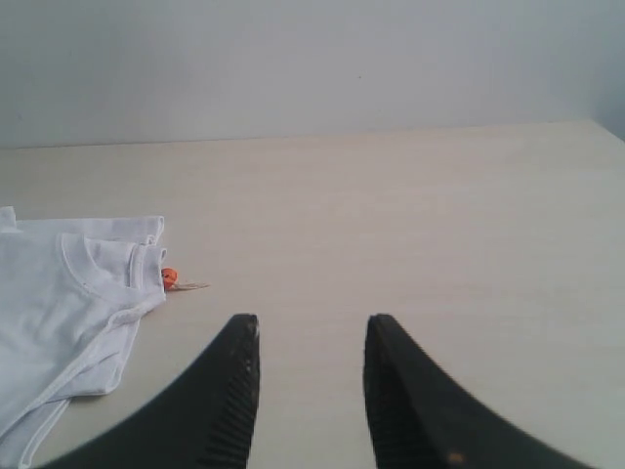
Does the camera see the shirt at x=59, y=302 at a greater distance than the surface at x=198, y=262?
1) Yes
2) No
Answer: 2
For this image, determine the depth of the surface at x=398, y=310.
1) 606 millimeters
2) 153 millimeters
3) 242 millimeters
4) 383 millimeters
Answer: 4
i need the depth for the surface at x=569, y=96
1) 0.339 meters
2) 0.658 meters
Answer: 2
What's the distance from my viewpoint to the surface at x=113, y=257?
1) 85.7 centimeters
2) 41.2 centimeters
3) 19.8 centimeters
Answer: 2
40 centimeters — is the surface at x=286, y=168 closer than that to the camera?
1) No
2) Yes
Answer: 1
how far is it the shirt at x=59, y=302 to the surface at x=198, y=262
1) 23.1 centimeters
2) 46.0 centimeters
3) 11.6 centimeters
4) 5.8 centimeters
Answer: 3
